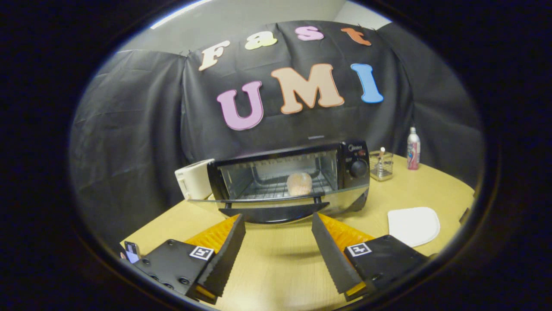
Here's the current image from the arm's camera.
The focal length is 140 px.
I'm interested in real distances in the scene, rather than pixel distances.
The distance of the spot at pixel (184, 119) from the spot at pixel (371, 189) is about 1.144 metres.
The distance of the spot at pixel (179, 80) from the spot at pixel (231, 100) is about 0.605 metres.
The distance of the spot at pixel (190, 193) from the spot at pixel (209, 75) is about 0.871 metres.
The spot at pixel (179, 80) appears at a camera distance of 0.718 metres.
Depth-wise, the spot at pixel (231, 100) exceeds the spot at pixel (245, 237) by 0.453 metres.
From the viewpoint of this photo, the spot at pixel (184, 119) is 0.793 metres away.
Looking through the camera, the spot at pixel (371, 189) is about 0.380 metres away.
